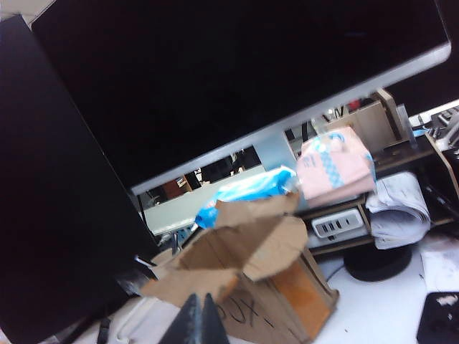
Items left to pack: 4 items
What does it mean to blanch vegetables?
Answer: Boil briefly, then cool in ice water
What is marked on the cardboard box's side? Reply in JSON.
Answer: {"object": "cardboard box", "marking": "dark lettering"}
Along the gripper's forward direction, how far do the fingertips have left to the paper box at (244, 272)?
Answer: ~20.1 cm
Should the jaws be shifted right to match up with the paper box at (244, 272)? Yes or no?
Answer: Yes
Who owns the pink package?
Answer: The photo can't tell me who owns it.
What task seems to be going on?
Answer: Handling items around an open box
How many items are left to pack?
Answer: 4 items
